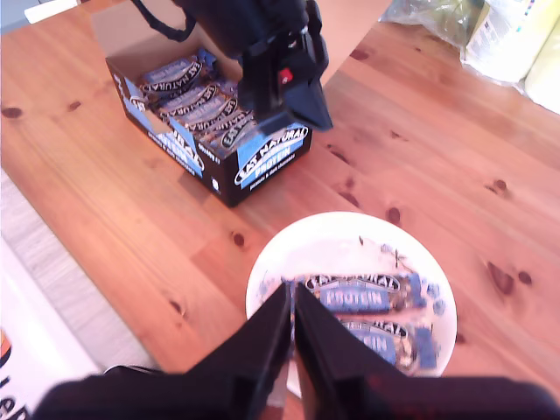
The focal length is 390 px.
Query: Check whether pixel (28, 213) lies at a greater depth than pixel (395, 354). Reply YES or NO.
Result: YES.
Query: Verify: pixel (446, 97) has smaller depth from the camera than pixel (412, 224). Reply YES or NO.
Result: NO.
Query: How much is the distance from pixel (446, 97) to pixel (395, 354) in centimeters? Leave out the unit.
Result: 41.9
